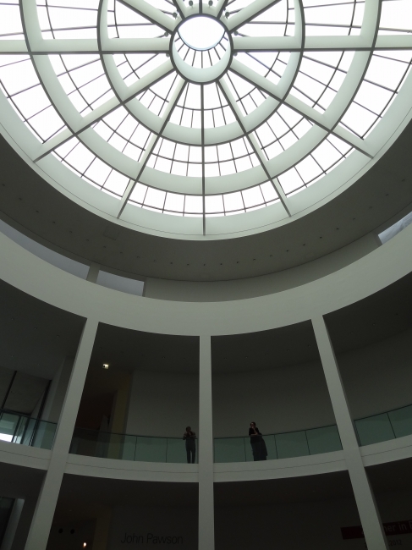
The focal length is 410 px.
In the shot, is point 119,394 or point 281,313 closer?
point 281,313

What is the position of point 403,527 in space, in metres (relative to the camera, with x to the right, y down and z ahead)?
(7.88, 10.09, 16.34)

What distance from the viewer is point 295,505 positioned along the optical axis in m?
18.2

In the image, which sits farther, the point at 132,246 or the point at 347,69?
the point at 132,246

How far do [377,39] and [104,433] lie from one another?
61.9 feet

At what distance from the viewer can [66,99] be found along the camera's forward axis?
1844cm

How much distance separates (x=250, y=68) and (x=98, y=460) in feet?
56.1

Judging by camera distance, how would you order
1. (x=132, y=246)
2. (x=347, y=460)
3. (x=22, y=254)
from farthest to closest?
(x=132, y=246) > (x=22, y=254) > (x=347, y=460)

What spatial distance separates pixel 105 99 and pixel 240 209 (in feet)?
31.0

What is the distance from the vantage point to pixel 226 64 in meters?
17.3

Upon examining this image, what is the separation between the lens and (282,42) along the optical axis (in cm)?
1614

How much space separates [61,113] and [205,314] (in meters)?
11.1

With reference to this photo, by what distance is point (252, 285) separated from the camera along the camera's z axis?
25.0 metres

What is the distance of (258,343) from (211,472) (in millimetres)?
6568

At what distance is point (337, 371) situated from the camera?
15.8 meters

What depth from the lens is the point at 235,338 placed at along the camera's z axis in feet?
63.0

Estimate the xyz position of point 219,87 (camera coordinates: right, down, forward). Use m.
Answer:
(0.63, -8.73, 19.06)

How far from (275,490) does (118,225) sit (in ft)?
47.3

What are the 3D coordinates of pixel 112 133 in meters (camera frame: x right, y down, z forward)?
(-4.77, -7.20, 20.80)

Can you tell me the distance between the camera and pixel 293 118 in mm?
20344

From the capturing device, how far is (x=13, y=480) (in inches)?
597

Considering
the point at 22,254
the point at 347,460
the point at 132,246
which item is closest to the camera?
the point at 347,460

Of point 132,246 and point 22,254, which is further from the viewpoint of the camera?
point 132,246
